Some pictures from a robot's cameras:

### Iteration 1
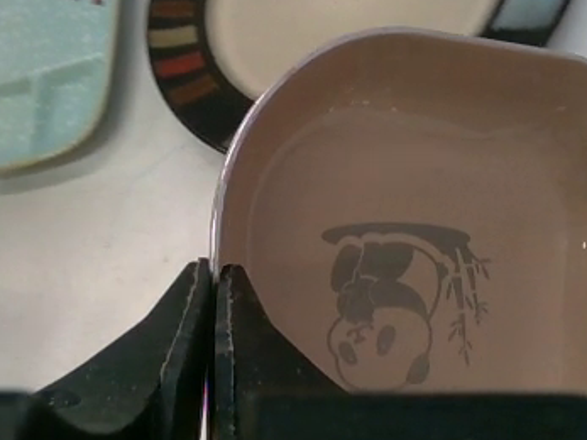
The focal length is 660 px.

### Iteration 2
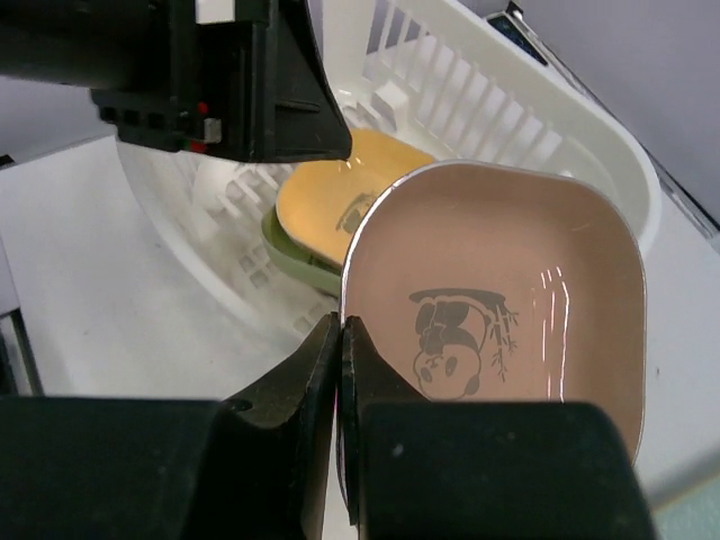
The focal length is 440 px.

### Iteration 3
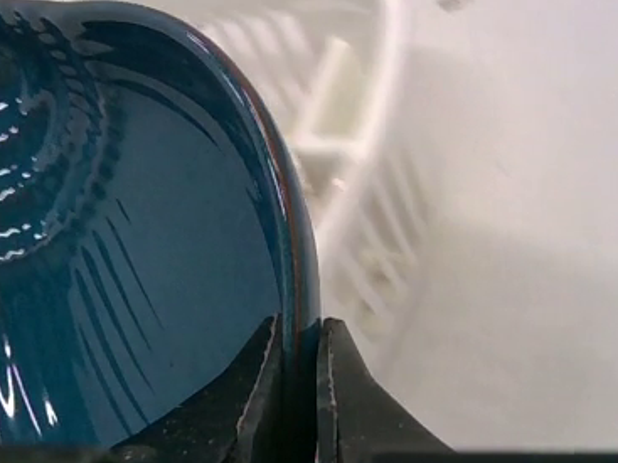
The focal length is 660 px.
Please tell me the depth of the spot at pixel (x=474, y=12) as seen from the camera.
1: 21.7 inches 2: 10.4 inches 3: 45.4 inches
1
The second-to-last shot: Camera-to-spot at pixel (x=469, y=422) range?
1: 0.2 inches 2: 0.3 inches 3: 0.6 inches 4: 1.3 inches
4
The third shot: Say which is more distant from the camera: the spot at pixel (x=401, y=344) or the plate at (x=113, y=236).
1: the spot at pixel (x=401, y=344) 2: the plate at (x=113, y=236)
1
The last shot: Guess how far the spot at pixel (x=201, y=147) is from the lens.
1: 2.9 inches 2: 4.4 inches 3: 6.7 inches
3
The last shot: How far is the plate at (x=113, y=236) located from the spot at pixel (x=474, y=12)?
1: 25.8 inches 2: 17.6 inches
2
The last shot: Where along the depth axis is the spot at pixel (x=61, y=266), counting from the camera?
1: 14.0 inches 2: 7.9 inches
2
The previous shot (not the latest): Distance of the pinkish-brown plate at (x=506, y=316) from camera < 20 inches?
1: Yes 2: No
1
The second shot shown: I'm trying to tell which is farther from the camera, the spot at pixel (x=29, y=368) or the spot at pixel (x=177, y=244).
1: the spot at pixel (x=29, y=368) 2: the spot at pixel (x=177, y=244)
1
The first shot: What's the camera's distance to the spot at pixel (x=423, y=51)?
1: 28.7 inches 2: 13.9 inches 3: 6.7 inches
3
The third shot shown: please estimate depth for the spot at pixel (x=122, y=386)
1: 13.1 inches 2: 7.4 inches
2
